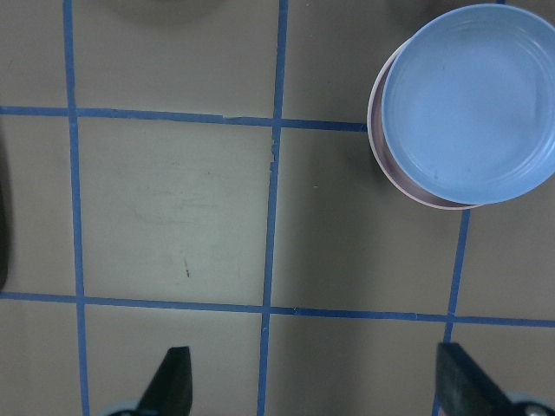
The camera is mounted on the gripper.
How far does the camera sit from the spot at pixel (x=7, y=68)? Approx. 468 millimetres
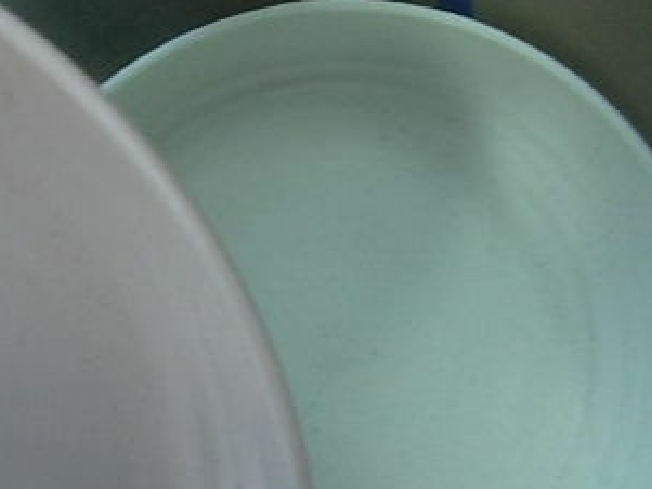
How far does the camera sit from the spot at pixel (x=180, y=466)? Approx. 169 millimetres
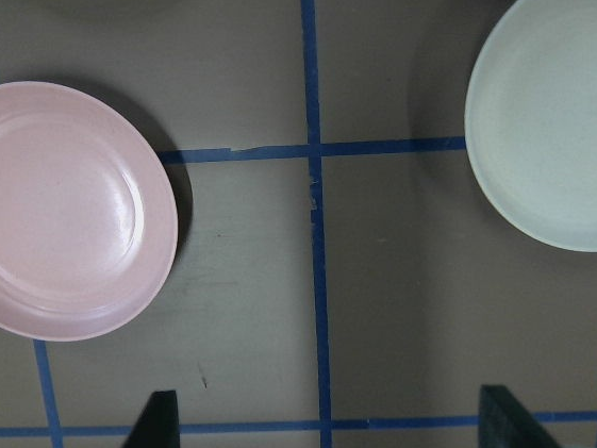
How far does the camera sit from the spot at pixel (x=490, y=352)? Approx. 422 millimetres
